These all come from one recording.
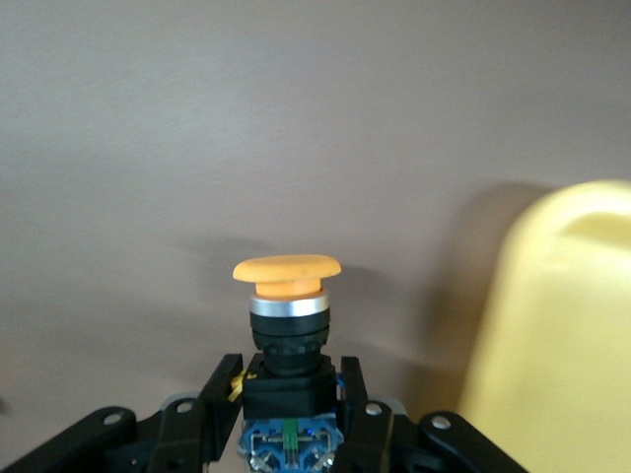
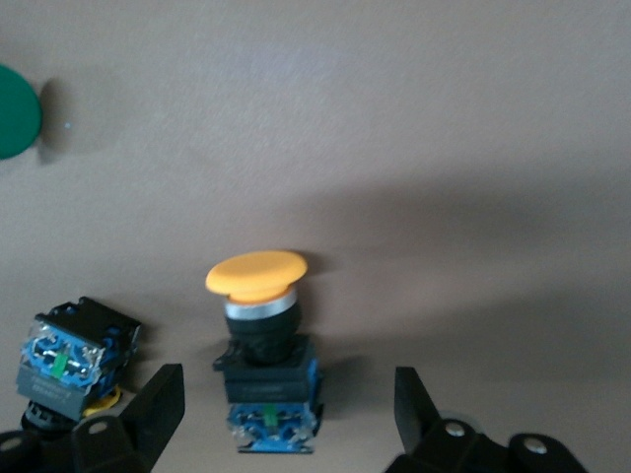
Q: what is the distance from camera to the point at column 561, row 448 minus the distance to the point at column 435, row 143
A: -5 centimeters
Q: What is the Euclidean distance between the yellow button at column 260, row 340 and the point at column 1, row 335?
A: 15 centimeters
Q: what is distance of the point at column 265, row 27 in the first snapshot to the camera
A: 18 centimeters
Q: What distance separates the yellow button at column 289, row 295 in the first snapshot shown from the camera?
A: 13 centimeters
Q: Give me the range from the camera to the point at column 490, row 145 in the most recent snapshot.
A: 15 centimeters
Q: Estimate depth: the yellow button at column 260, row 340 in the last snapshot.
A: 14 centimeters
